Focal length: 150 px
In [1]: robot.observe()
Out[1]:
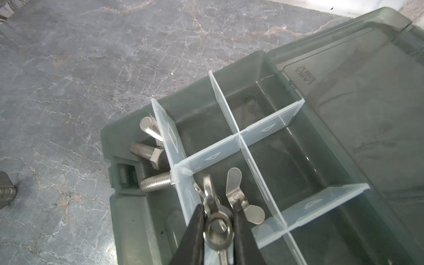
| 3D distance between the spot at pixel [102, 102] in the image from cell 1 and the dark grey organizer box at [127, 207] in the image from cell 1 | 177 mm |
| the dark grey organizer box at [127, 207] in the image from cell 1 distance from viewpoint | 148 mm |
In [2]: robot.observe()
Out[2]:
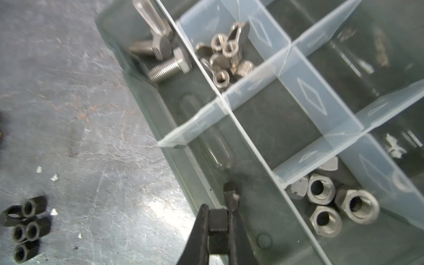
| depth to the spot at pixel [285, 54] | 112 mm |
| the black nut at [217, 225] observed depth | 79 mm |
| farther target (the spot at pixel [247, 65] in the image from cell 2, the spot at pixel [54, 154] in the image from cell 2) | the spot at pixel [54, 154] in the image from cell 2 |
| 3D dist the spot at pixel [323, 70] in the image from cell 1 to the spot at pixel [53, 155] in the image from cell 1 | 397 mm |
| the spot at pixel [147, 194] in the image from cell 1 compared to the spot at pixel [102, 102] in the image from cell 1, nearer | the spot at pixel [147, 194] in the image from cell 1 |
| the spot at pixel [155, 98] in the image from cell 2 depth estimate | 174 mm |
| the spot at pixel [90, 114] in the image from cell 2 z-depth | 206 mm |
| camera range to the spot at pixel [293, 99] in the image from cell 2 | 157 mm |
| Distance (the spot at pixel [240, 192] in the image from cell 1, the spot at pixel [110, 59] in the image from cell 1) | 309 mm |
